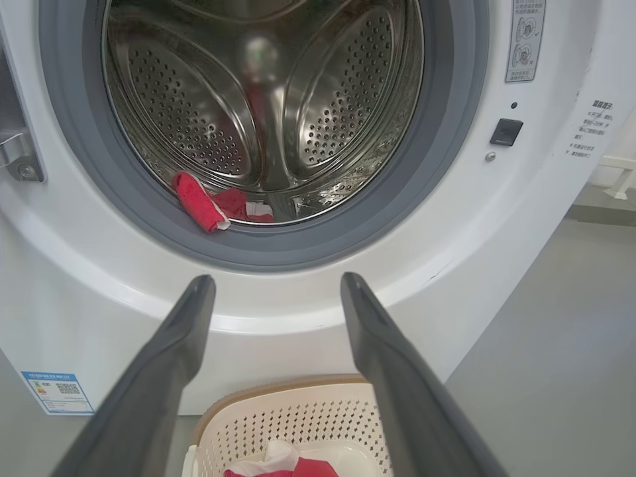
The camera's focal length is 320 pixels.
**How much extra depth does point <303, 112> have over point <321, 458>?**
5.7 inches, approximately.

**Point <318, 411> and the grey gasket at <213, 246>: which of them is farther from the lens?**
Point <318, 411>.

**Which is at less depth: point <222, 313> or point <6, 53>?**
Point <6, 53> is nearer the lens.

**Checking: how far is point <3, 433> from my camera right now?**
About 14.3 inches.

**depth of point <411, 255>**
14.6 inches, roughly.

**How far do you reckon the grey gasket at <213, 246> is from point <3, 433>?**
I get 16.1 inches.

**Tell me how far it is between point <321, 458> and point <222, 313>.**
Best guess: 11.0 inches.

